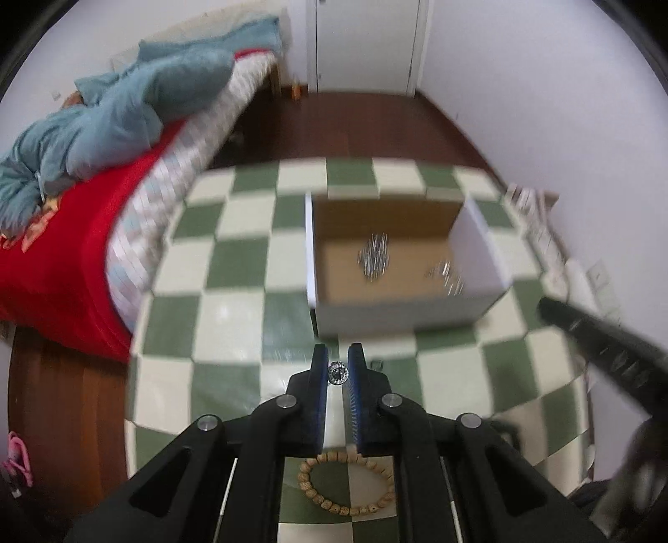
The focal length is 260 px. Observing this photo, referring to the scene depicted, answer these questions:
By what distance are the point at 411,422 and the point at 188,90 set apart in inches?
25.71

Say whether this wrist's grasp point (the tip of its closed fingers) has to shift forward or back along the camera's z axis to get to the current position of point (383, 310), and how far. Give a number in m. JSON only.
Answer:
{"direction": "forward", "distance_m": 0.076}

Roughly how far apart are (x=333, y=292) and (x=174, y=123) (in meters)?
0.60

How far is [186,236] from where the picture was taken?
314mm

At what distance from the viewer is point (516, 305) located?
0.27 meters

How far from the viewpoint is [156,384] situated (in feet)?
0.69

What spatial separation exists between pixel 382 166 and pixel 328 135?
1.15 m

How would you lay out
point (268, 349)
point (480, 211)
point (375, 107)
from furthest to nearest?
1. point (375, 107)
2. point (480, 211)
3. point (268, 349)

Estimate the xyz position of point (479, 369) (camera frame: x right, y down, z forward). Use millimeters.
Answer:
(153, 92, 232)

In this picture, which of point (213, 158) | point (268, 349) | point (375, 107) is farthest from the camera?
point (375, 107)

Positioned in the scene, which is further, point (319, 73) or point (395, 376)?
point (319, 73)

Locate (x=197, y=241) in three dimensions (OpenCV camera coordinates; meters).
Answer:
(-0.188, -0.057, 0.309)

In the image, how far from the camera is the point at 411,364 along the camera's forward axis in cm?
23.7

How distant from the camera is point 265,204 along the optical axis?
1.132ft

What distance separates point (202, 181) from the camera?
378mm

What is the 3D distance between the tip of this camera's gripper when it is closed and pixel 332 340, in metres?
0.12

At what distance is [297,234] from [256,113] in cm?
177.0

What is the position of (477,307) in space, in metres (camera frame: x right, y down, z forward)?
(0.139, 0.023, 0.224)

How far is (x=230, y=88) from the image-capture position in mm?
664

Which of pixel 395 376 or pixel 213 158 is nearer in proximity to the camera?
pixel 395 376

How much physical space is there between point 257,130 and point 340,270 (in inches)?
59.81

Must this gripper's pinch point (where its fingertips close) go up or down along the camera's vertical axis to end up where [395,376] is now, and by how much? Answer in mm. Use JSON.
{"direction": "down", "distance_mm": 55}

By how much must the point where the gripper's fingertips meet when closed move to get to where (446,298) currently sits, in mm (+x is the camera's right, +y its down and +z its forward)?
(92, -22, 69)

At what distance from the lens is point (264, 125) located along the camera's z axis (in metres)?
1.40

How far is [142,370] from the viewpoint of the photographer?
8.54 inches

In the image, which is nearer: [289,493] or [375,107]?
[289,493]

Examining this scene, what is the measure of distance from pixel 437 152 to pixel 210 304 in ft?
4.88
